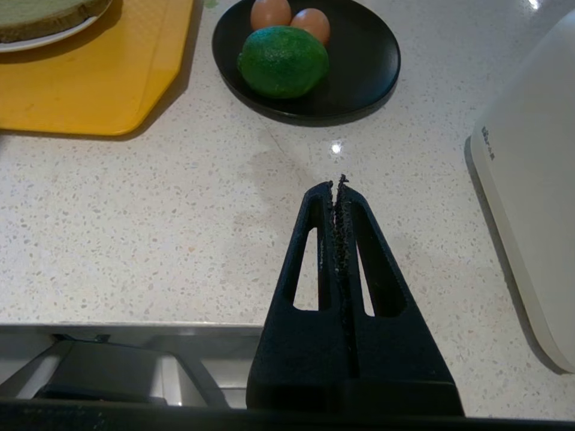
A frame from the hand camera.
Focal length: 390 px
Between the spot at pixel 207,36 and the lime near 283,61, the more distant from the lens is the spot at pixel 207,36.
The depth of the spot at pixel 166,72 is 363 millimetres.
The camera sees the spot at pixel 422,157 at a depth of 378 millimetres.
